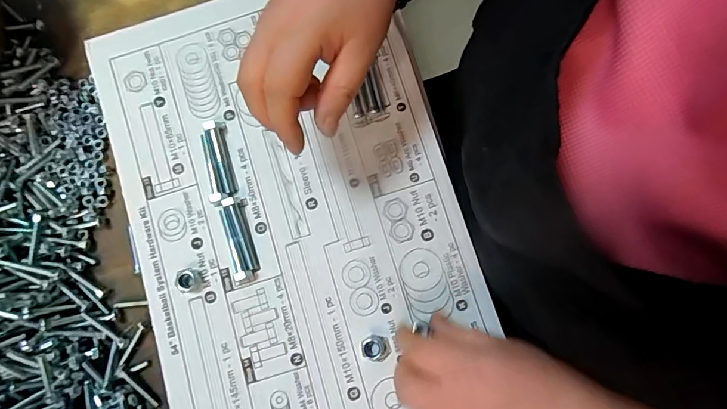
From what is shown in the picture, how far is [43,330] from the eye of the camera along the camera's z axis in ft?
1.114

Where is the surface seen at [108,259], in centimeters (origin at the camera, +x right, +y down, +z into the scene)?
(-21.7, 4.6, 37.6)

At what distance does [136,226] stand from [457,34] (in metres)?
0.387

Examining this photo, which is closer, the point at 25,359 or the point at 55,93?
the point at 25,359

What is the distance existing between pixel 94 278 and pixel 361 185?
9.54 inches

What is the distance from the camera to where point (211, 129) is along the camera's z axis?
0.329 metres

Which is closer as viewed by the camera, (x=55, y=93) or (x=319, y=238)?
(x=319, y=238)

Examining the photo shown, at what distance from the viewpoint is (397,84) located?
0.334m

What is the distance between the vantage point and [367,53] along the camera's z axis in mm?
240

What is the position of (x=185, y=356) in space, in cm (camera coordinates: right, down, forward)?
(-12.9, 11.1, 32.0)

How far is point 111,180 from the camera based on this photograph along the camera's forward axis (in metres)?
0.382

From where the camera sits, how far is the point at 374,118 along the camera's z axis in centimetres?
33.2

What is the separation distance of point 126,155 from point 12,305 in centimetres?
14.3

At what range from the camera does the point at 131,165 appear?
1.130 ft

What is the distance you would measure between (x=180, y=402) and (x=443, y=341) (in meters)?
0.195

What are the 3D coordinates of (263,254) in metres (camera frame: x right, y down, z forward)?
(-0.074, 0.037, 0.327)

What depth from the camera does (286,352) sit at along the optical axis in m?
0.314

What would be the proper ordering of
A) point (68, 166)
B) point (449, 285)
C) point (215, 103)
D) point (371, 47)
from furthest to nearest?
point (68, 166) → point (215, 103) → point (449, 285) → point (371, 47)

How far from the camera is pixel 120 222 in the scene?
378mm

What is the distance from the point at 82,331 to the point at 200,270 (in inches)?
4.71

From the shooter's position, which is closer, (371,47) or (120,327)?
(371,47)

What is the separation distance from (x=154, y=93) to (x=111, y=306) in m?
0.179

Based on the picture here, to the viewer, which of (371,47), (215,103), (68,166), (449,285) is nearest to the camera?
(371,47)
